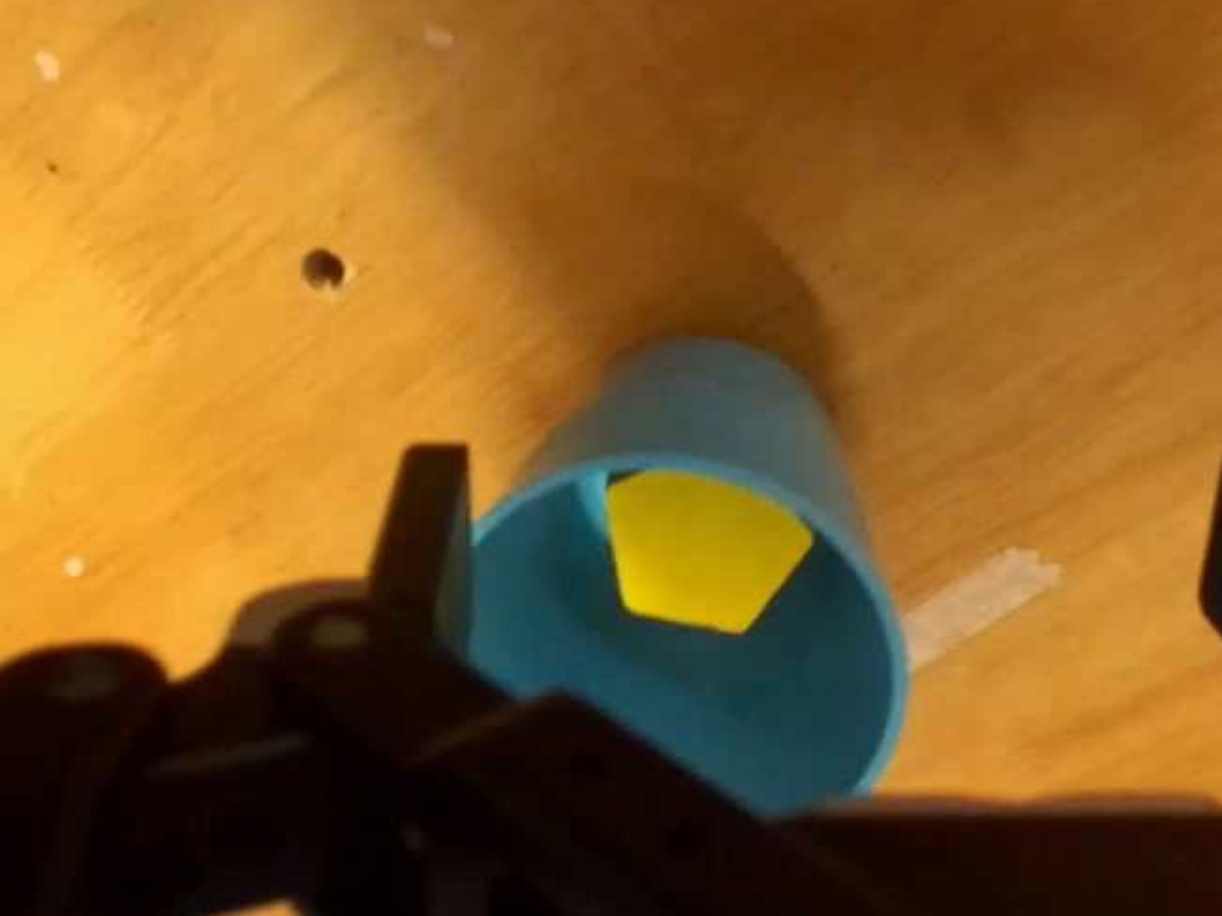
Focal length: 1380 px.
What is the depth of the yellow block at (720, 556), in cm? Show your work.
True size ≈ 3.7 cm
Edge pixels: (608, 534), (794, 571)
Size in pixels = sqrt((794 - 608)^2 + (571 - 534)^2) = 190 px
Depth = focal length * true size / size in pixels = 1380 * 3.7 / 190 = 26.9 cm
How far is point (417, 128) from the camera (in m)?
0.271
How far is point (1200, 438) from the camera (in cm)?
27.0
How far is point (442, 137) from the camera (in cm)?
27.1
